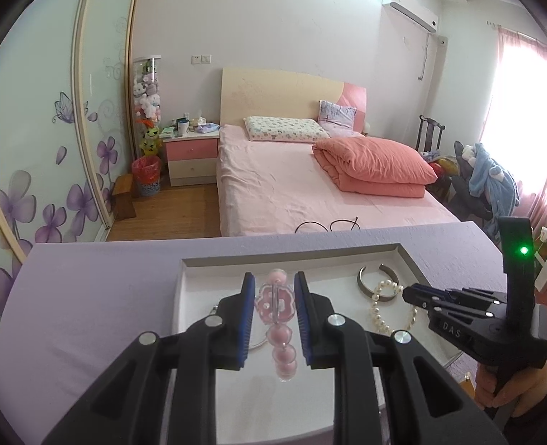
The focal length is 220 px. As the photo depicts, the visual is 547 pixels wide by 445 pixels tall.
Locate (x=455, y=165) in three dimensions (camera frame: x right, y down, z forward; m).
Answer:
(1.759, -0.555, 1.528)

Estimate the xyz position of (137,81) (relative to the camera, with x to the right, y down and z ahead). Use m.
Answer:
(-1.130, -1.170, 1.281)

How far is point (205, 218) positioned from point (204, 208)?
12.3 centimetres

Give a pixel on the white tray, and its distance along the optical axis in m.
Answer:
(190, 278), 0.254 m

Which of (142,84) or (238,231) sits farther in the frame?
(142,84)

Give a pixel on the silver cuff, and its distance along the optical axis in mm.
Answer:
[379,282], 281 mm

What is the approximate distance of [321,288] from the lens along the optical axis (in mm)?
274

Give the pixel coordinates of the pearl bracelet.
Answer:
[387, 307]

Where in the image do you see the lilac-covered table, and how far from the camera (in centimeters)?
(96, 307), 19.9 centimeters

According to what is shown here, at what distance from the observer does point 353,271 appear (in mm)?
299

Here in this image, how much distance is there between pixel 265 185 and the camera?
109.1 centimetres

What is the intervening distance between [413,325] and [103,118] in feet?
6.217

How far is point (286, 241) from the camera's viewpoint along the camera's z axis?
1.124 feet

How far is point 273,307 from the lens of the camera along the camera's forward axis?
0.110 metres

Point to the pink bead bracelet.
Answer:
(276, 307)

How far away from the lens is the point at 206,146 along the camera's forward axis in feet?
5.482

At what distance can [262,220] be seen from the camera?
0.864m

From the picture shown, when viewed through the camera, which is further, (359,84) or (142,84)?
(359,84)

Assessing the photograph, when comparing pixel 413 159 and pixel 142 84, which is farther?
pixel 142 84

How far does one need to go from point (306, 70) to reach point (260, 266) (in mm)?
2131

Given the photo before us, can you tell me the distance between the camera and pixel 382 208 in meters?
1.059

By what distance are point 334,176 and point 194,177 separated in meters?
1.197
